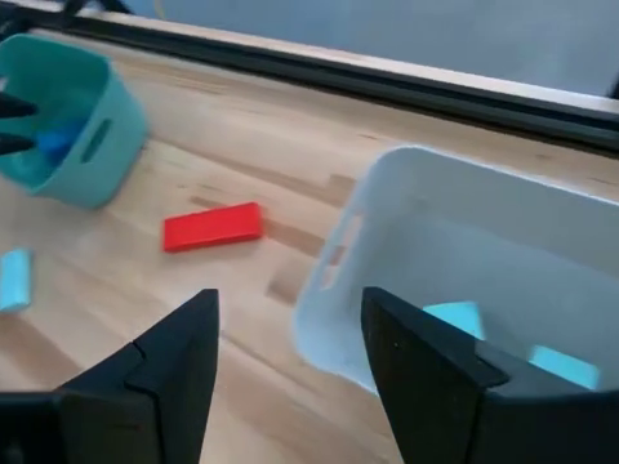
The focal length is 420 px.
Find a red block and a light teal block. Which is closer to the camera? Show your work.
Red block: pixel (219, 226), depth: about 35.7 cm
Light teal block: pixel (573, 369), depth: about 22.2 cm
Compare the depths: 22.2 < 35.7
Closer: light teal block
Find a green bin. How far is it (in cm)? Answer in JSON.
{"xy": [59, 76], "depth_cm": 48.9}
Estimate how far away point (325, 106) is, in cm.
37.2
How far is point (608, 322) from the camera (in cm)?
24.7
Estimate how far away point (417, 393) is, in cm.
7.7
